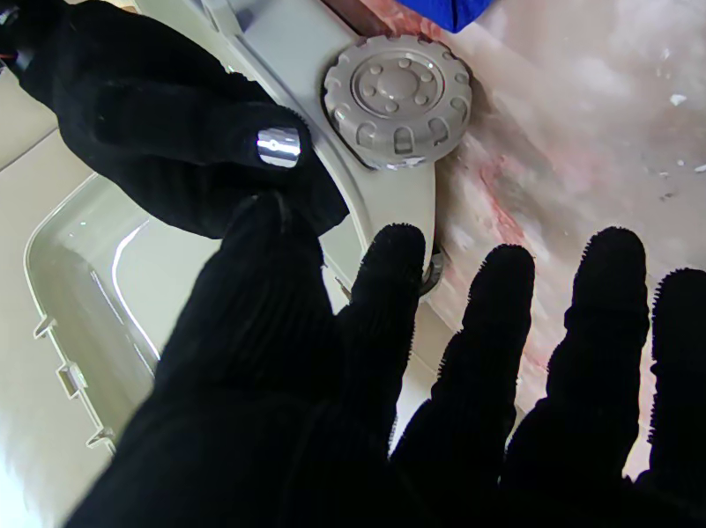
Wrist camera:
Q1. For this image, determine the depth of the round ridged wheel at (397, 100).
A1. 7.0 in

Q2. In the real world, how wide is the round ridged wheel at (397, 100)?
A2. 2.2 in

